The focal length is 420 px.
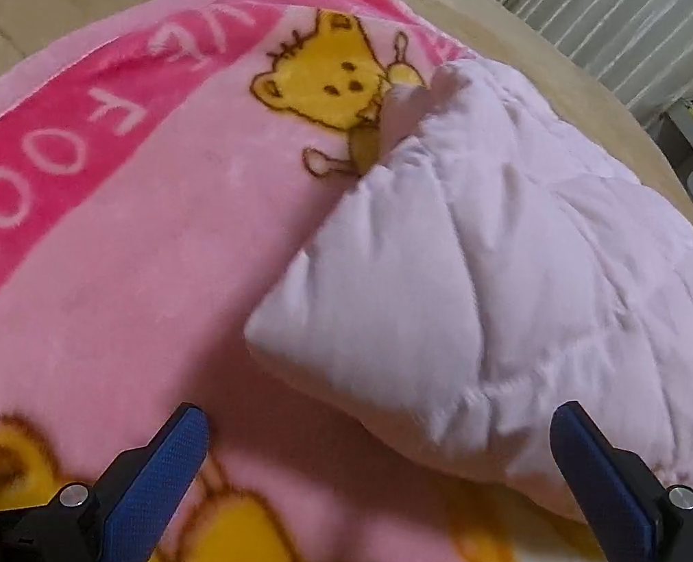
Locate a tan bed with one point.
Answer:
(55,1)

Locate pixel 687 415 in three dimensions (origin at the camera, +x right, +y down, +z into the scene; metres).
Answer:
(0.136, 0.054, 0.123)

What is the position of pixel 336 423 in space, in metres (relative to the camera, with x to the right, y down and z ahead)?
(-0.004, 0.058, 0.167)

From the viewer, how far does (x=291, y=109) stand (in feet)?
0.882

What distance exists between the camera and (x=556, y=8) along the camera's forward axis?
1.851 metres

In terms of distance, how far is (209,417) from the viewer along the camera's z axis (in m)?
0.146

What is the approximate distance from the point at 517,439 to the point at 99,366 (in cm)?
14.6

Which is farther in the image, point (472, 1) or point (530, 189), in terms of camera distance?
point (472, 1)

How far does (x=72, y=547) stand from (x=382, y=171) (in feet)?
0.406

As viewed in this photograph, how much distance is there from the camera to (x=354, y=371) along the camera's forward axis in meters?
0.108

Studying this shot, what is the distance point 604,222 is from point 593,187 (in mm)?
34

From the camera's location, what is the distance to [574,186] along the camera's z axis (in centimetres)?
18.5

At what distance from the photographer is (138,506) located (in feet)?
0.235

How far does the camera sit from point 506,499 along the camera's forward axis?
17.6cm

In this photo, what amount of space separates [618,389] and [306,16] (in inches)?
13.17

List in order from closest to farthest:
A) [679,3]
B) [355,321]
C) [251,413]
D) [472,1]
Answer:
1. [355,321]
2. [251,413]
3. [472,1]
4. [679,3]

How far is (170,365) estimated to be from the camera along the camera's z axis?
0.491 feet

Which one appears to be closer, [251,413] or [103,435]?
[103,435]
